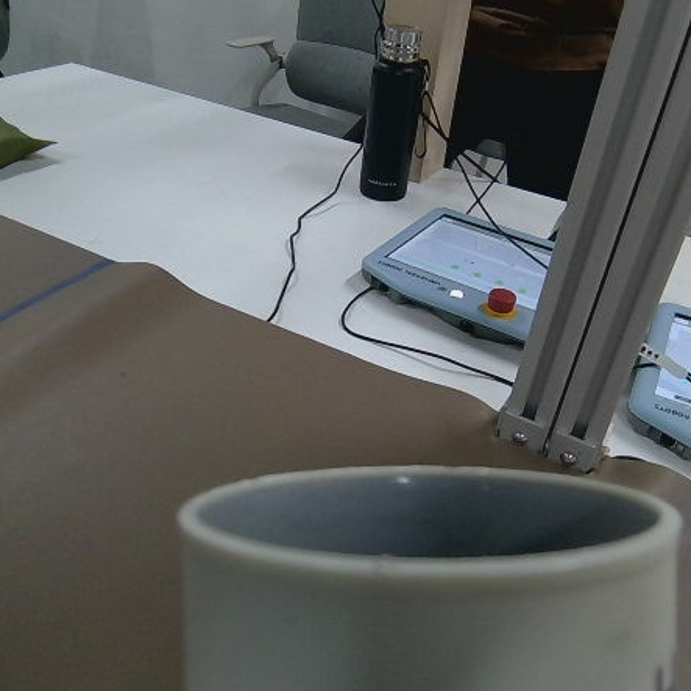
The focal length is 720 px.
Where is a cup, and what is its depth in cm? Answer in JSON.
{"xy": [432, 607], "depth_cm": 9.2}
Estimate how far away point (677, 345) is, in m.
0.739
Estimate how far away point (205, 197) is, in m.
1.001
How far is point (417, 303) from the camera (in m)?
0.821
